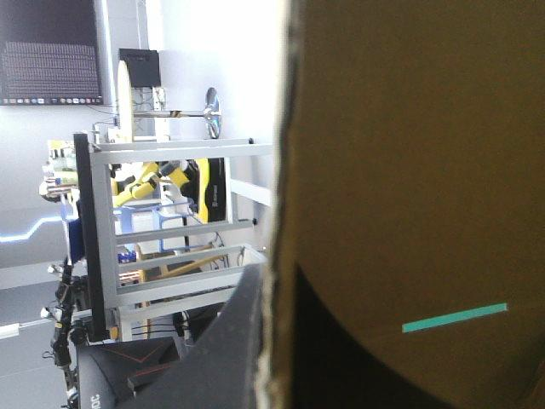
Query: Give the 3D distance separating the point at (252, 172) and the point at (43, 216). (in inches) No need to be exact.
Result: Somewhere around 148 inches.
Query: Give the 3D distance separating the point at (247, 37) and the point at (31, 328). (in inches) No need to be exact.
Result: Somewhere around 79 inches.
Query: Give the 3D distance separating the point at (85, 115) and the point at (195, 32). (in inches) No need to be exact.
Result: Somewhere around 94 inches.
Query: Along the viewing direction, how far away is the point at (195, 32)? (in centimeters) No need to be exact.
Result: Depth: 373 centimeters.
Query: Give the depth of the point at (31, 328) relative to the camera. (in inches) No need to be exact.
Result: The camera is 80 inches from the point at (31, 328).
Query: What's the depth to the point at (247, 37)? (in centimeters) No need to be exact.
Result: The camera is 265 centimeters from the point at (247, 37).
